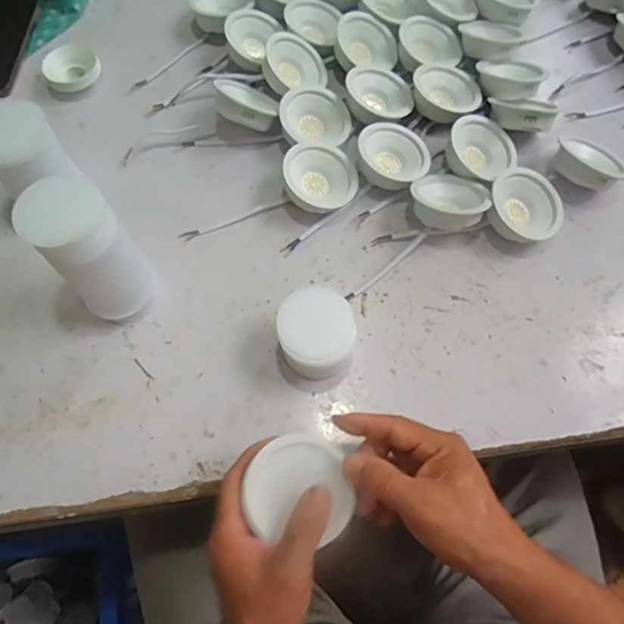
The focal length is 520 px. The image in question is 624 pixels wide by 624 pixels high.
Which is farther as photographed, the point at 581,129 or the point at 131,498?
the point at 581,129

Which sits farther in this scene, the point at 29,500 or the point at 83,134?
the point at 83,134

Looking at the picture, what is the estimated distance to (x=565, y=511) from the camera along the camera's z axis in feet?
1.781

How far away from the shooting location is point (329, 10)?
1.913 feet

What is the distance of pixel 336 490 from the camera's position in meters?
0.337

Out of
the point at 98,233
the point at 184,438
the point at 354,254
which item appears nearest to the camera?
the point at 98,233

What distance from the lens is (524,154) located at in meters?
0.525

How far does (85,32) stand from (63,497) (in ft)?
1.697

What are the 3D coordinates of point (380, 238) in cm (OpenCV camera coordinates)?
(6.4, -6.9, 48.7)

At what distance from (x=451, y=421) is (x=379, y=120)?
29.7 cm

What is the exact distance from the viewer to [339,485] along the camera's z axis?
339 millimetres

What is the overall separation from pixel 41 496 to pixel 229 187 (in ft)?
1.032

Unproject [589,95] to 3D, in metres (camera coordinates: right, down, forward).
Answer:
(0.297, -0.232, 0.556)

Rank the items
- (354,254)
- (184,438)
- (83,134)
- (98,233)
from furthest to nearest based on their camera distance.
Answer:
(83,134) > (354,254) > (184,438) > (98,233)

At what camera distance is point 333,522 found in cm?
33.0

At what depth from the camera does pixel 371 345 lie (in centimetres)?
44.7

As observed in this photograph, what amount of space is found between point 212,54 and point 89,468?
17.72 inches

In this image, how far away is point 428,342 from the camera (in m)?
0.447

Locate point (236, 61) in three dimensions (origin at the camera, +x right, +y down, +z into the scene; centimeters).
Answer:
(-8.0, -26.7, 55.3)

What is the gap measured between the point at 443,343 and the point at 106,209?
0.951 ft

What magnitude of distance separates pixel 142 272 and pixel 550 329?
0.359 meters

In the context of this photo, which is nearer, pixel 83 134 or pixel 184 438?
pixel 184 438

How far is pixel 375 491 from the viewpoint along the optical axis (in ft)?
1.061
